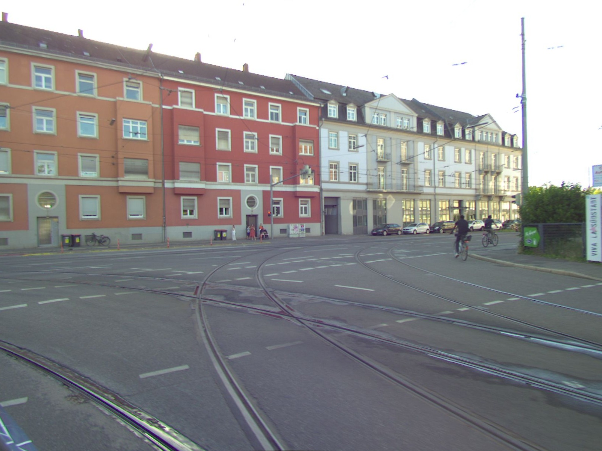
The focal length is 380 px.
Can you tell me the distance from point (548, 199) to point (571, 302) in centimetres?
1014

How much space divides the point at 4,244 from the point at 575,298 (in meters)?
34.7

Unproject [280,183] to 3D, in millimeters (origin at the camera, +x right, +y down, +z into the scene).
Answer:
(-2234, -4441, 41006)

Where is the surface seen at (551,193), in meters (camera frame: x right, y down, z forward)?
(9.64, -1.20, 14.72)

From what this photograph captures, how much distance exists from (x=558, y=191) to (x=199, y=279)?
13.8 m

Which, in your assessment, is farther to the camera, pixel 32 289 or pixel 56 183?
pixel 56 183

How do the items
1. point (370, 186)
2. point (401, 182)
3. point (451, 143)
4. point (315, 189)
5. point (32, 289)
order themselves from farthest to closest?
point (451, 143), point (401, 182), point (370, 186), point (315, 189), point (32, 289)

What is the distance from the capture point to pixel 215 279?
386 inches

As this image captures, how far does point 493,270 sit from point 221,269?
8081 mm

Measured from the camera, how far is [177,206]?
34911 mm

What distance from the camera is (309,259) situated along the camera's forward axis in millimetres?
14184

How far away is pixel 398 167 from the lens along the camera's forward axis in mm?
51139

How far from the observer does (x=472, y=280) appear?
8743 millimetres

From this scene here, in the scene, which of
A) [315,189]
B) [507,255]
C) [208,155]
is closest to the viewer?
[507,255]

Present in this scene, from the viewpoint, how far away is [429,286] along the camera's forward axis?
26.4 feet

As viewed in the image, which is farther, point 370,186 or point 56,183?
point 370,186

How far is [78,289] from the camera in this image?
8.59 metres

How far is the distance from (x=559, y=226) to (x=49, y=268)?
19405 mm

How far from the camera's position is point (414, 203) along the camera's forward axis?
52.8 m

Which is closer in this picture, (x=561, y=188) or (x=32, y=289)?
(x=32, y=289)

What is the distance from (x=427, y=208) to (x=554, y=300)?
50.1 metres

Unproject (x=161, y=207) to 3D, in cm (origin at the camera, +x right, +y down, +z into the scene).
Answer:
(-1281, -160, 3420)

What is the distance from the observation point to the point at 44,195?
29460 mm
